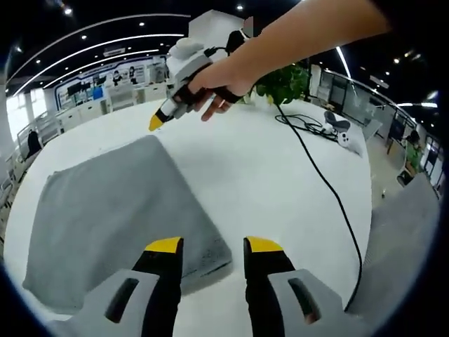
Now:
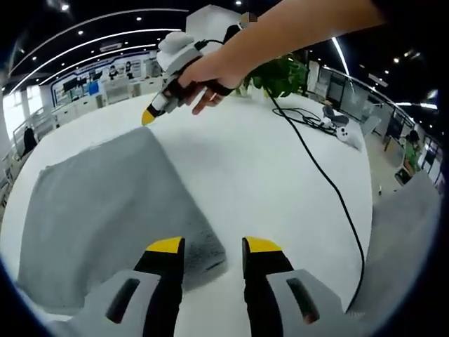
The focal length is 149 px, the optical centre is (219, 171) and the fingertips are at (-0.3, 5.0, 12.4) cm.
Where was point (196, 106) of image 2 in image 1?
[205, 112]
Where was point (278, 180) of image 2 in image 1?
[281, 187]
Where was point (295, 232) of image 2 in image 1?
[297, 236]
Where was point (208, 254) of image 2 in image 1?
[214, 256]
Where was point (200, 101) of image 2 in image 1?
[209, 107]
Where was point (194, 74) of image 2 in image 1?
[204, 81]
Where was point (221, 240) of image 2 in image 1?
[228, 243]
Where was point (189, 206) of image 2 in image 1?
[197, 212]
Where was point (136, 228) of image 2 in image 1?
[146, 233]
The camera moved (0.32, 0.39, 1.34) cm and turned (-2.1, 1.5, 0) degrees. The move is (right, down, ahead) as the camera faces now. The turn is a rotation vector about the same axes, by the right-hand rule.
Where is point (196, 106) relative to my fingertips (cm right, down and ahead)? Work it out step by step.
Match in image 1: (205, 112)
Lens distortion: small
With the camera's turn undone = (205, 112) rotated by (2.1, -1.5, 0) degrees = (201, 105)
Parallax in x = 201 − 196 = 5 px, too small to triangulate
Estimated depth ≈ 27.1 cm
Right of the camera ≈ -4.5 cm
Down from the camera ≈ -12.8 cm
From the fingertips = (right, down, depth) − fingertips = (-4.5, -12.8, 27.1) − (-0.3, 5.0, 12.4) = (-4.2, -17.8, 14.7) cm
Would closing now pinch that exact spot? no
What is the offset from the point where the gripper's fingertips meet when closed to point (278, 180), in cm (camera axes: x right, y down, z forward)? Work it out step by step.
Match in image 1: (281, 187)
Lens distortion: small
With the camera's turn undone = (281, 187) rotated by (2.1, -1.5, 0) degrees = (276, 181)
Parallax in x = 276 − 278 = -2 px, too small to triangulate
Estimated depth ≈ 23.2 cm
Right of the camera ≈ 9.8 cm
Down from the camera ≈ 1.5 cm
From the fingertips = (right, down, depth) − fingertips = (9.8, 1.5, 23.2) − (-0.3, 5.0, 12.4) = (10.1, -3.5, 10.8) cm
Would closing now pinch that exact spot? no
